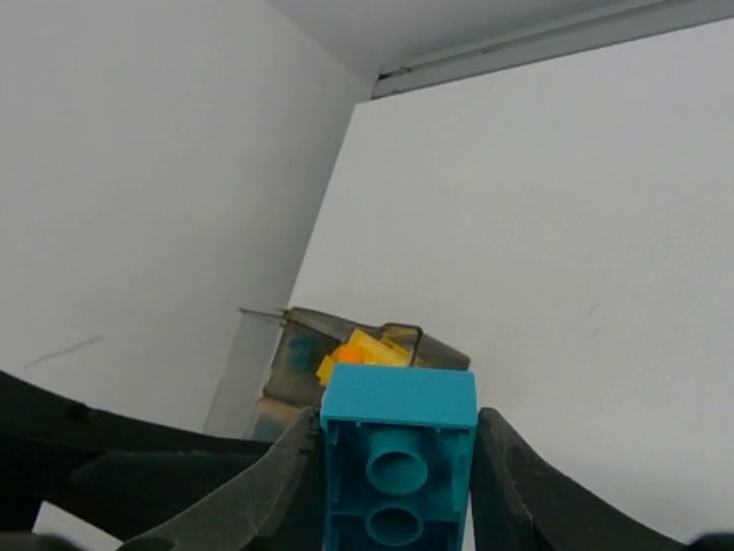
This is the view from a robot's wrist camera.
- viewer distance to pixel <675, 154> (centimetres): 43.2
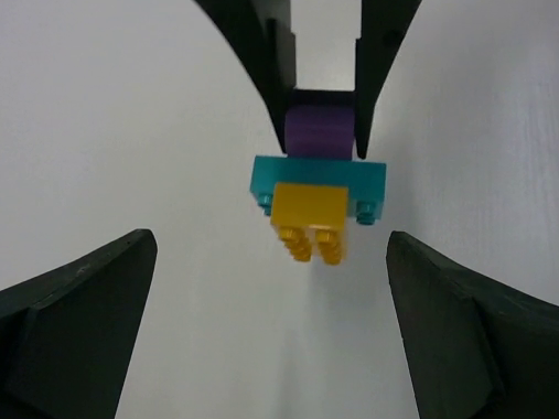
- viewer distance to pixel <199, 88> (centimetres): 43.4
